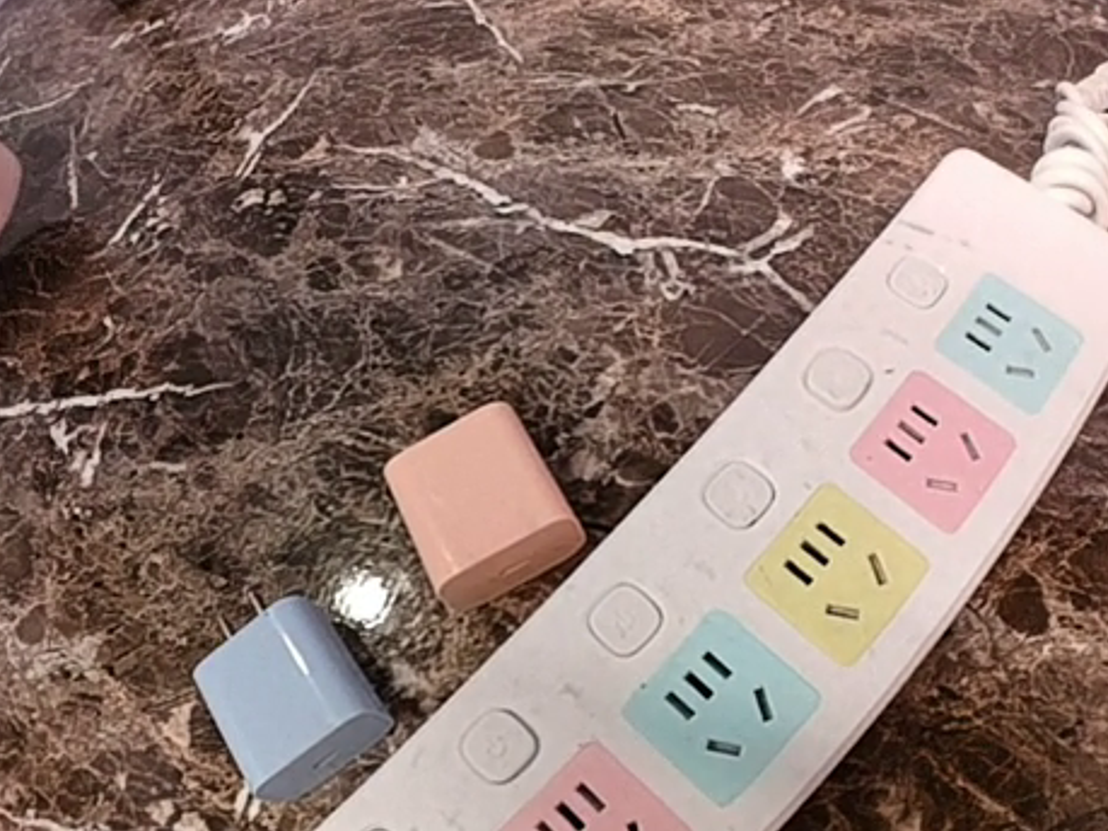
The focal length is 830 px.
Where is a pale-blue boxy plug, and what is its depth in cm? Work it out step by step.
Position in the image: (293, 706)
Edges: (242, 630), (332, 772)
Size in the image = √((332 − 242)² + (772 − 630)²) = 168 px
True size ≈ 4.7 cm
Distance from the camera = focal length × true size / size in the image = 830 × 4.7 / 168 = 23.2 cm
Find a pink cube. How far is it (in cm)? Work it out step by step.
Position in the image: (493, 522)
Edges: (438, 434), (522, 583)
Size in the image = √((522 − 438)² + (583 − 434)²) = 171 px
True size ≈ 4.7 cm
Distance from the camera = focal length × true size / size in the image = 830 × 4.7 / 171 = 22.8 cm
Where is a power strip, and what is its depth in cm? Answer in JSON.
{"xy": [691, 682], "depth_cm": 18.2}
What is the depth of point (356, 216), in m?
0.31
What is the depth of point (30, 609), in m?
0.29
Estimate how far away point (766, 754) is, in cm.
17.0
